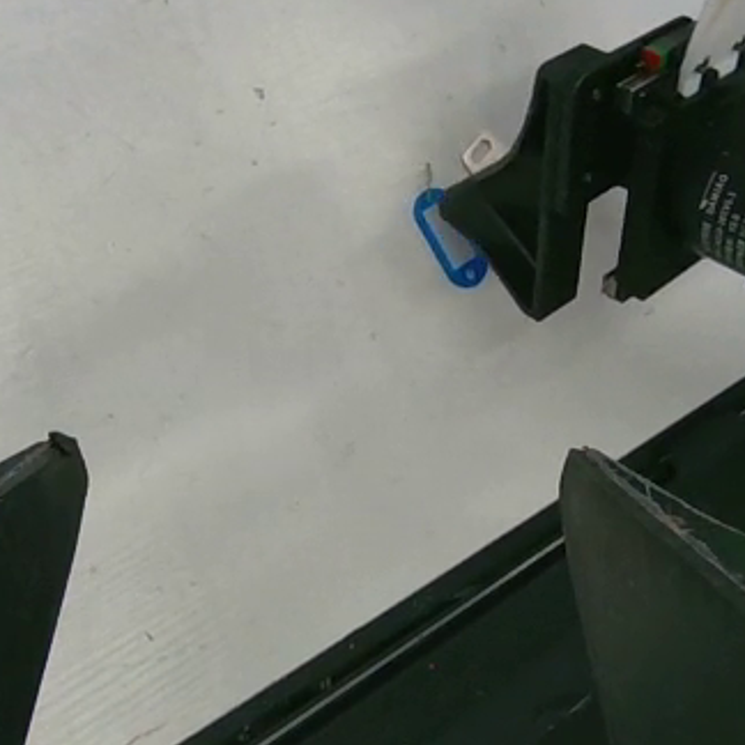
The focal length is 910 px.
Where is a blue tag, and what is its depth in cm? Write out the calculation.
Pixel: (456, 256)
Endpoints: (419, 194), (476, 283)
Size in the image = sqrt((476 - 419)^2 + (283 - 194)^2) = 106 px
Physical size ≈ 4.8 cm
Distance from the camera = focal length * physical size / size in the image = 910 * 4.8 / 106 = 41.2 cm
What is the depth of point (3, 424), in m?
0.326
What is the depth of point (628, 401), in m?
0.448
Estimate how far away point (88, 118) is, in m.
0.351
